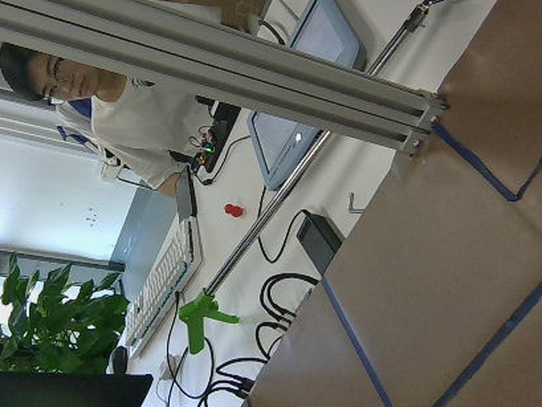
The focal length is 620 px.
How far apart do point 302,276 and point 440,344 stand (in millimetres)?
297

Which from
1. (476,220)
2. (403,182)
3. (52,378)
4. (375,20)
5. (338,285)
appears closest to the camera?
(476,220)

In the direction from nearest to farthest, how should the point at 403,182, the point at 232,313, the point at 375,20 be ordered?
1. the point at 403,182
2. the point at 375,20
3. the point at 232,313

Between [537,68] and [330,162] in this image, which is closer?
[537,68]

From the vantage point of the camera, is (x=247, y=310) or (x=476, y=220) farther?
(x=247, y=310)

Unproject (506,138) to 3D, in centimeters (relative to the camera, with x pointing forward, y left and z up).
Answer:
(58.7, -21.6, 6.0)

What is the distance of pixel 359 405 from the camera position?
0.692 meters

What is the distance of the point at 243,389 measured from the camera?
97.9cm

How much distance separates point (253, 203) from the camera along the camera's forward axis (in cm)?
116.3

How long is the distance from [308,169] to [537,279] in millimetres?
523

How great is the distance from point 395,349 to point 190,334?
0.541 meters

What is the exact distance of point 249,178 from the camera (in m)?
1.195

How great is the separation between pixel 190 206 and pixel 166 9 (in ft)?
3.081

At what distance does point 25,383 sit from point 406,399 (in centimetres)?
64.5

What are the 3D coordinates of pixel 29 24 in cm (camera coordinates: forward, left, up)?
(47.8, 19.2, 14.3)

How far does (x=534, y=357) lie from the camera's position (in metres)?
0.520

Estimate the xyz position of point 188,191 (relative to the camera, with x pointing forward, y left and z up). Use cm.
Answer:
(145.7, 19.6, 2.8)

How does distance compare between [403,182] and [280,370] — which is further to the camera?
[280,370]

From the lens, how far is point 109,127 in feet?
5.395

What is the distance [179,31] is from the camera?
51.9 centimetres

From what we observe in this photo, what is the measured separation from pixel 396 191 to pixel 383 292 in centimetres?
11.3

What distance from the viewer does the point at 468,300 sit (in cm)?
58.9

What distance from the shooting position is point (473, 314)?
0.582 metres
